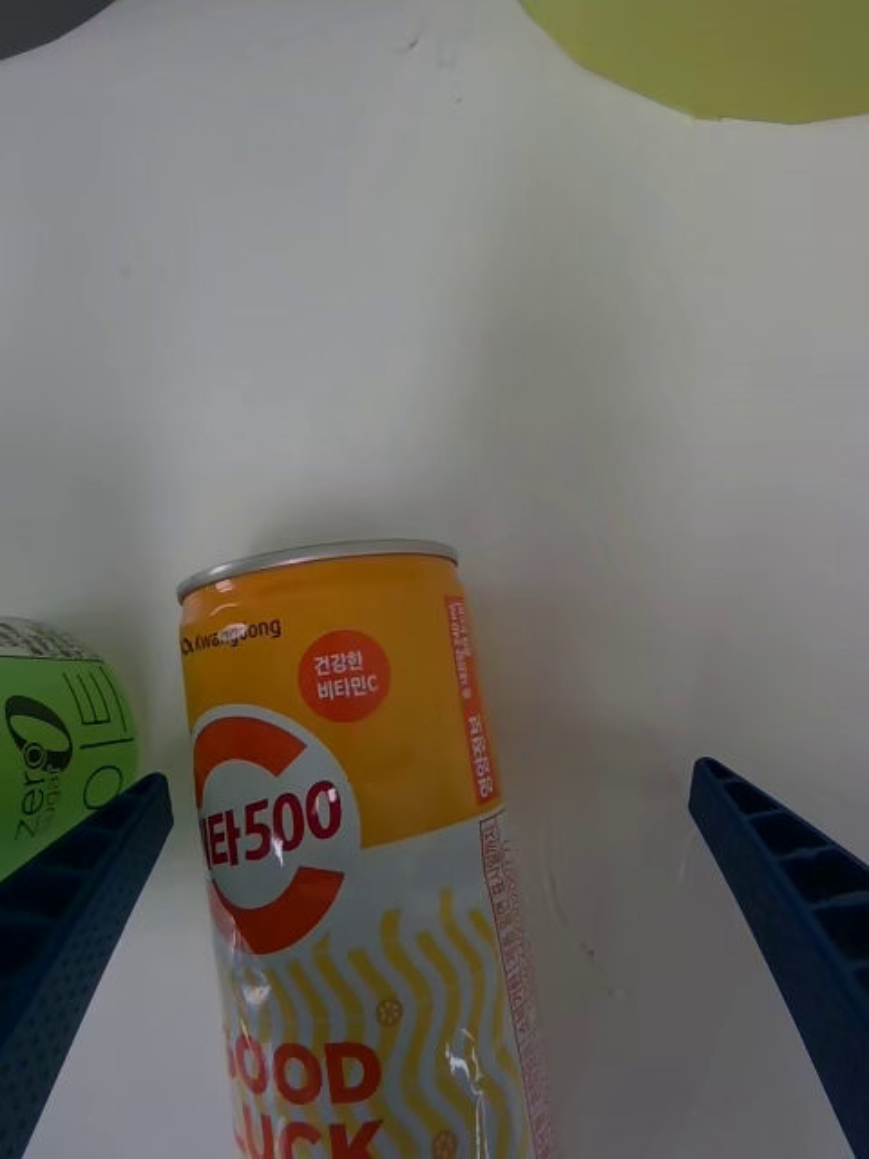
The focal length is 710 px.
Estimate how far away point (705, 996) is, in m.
0.142
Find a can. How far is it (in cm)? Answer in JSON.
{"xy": [370, 944], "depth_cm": 10.0}
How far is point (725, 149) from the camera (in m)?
0.165
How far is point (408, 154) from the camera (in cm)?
17.5
